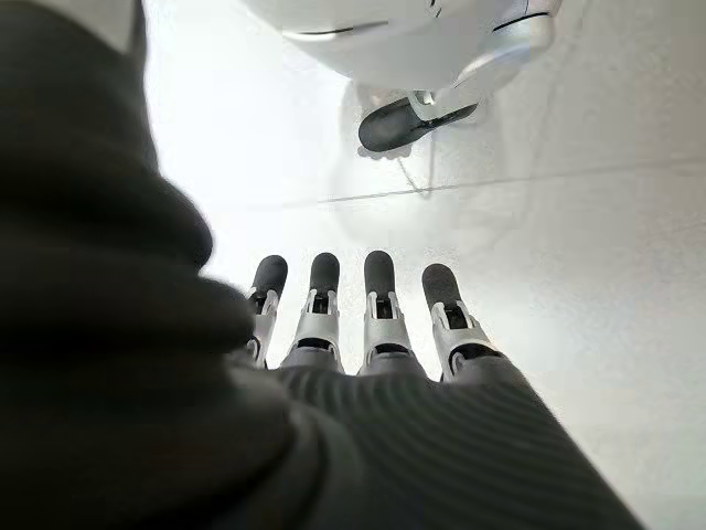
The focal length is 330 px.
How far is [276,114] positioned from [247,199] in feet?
0.486

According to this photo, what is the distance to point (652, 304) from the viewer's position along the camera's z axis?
1.580 feet

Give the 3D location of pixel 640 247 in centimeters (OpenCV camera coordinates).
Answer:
(45.1, -2.8, 46.6)

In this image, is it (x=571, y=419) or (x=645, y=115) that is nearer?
(x=645, y=115)

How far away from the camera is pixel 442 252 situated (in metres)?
0.533

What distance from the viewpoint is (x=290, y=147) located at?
0.538 m

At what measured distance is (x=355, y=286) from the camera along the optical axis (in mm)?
585

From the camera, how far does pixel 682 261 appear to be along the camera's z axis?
0.457 meters

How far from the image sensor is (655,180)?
0.438 m

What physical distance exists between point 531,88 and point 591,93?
0.075 m

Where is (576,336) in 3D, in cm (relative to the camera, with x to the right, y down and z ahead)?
(39.8, 10.9, 52.0)

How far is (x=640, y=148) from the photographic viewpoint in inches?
17.01

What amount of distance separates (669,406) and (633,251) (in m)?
0.273

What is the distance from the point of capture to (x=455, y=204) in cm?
50.8

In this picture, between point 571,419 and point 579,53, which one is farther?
point 571,419

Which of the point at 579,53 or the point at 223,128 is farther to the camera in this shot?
the point at 223,128

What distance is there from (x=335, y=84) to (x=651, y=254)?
1.702ft

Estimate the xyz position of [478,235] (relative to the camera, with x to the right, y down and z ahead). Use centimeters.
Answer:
(23.9, -4.9, 51.3)

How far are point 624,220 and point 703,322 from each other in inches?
7.96

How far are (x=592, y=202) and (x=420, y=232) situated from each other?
0.776 feet

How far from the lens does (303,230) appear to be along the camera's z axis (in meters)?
0.576
